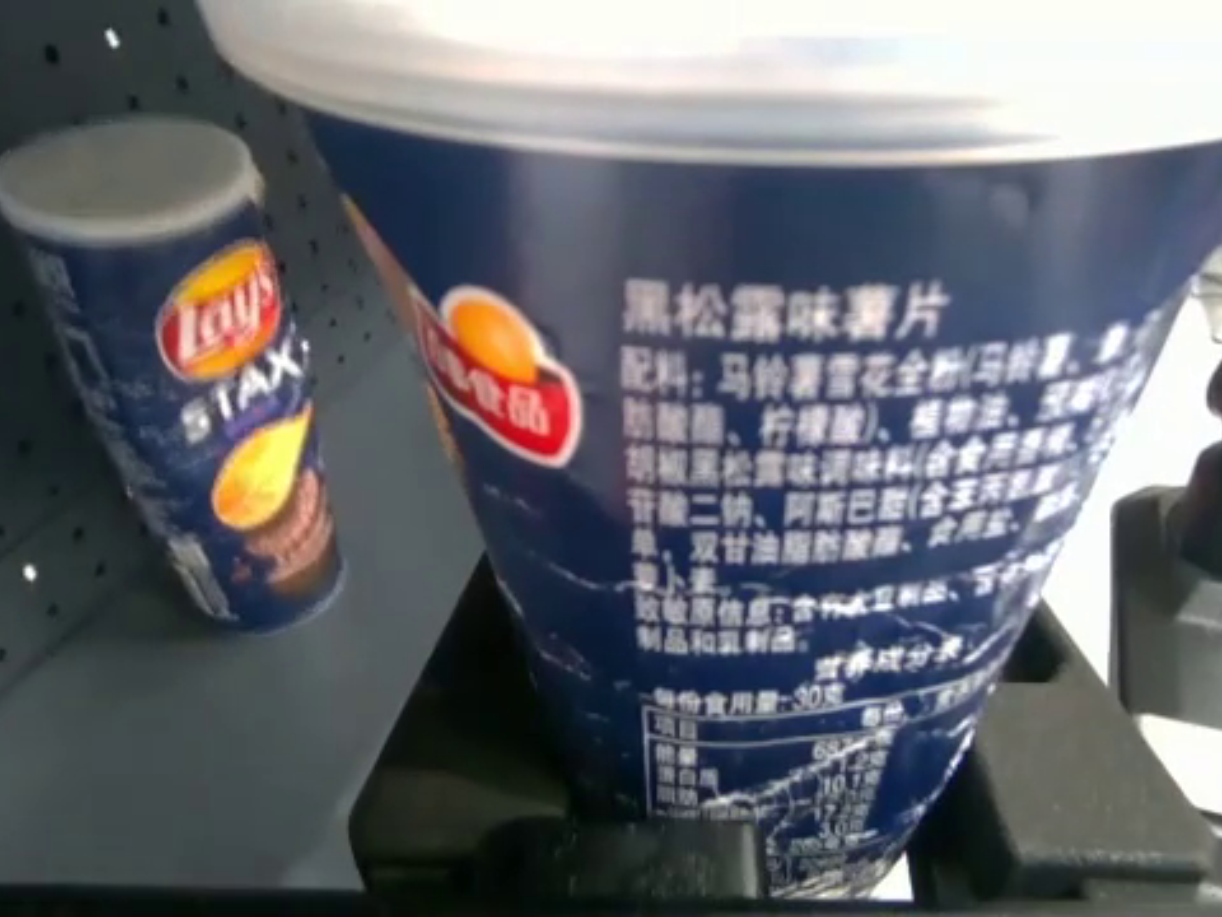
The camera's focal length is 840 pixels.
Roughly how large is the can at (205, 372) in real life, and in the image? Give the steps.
Actual span ≈ 20.7 cm
Edge pixels: (101, 124), (308, 614)
Span in pixels = √((308 − 101)² + (614 − 124)²) = 532 px
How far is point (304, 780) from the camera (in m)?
0.323
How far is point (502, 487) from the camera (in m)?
0.054
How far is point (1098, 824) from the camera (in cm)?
6.6
